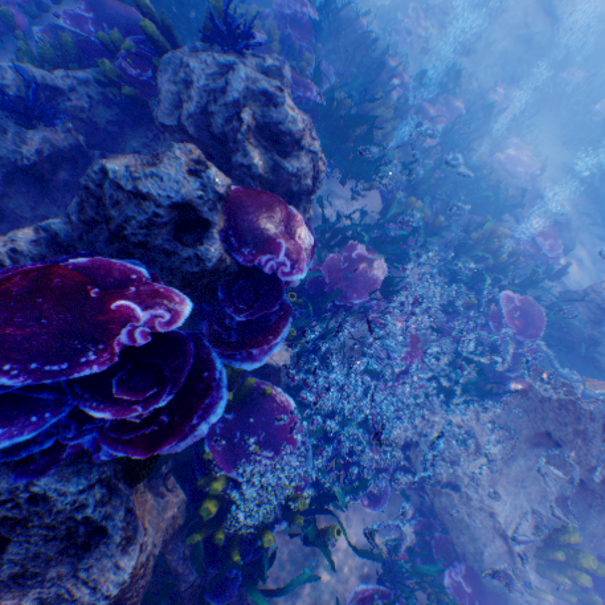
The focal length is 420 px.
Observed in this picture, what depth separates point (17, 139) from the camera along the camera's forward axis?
4418 mm

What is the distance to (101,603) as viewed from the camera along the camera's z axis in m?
2.41

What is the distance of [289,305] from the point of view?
3892 millimetres

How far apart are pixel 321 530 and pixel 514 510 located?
2.62 metres

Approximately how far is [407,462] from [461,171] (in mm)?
8005

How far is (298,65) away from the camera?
24.9ft

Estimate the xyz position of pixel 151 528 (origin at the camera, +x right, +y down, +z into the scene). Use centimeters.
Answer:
(-108, 165, 314)

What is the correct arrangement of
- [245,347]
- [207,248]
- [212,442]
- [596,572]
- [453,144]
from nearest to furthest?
[207,248] < [245,347] < [212,442] < [596,572] < [453,144]

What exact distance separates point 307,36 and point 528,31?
10.7 meters

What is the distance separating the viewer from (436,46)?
14.6 metres

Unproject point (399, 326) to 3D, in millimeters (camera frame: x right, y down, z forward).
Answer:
(1455, 357, 6166)

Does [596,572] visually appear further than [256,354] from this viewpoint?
Yes

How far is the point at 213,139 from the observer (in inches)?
165

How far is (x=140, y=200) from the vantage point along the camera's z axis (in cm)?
288

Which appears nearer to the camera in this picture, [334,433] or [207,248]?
[207,248]

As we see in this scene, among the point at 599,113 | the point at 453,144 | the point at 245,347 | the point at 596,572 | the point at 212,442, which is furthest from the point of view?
the point at 599,113

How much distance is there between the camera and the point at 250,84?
4066 mm

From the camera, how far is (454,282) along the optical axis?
7868 mm

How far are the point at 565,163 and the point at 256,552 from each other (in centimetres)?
1319

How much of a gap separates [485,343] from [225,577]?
579 centimetres

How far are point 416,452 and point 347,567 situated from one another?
1642 mm

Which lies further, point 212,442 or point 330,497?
point 330,497

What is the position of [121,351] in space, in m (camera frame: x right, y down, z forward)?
(-0.93, 0.26, 2.29)
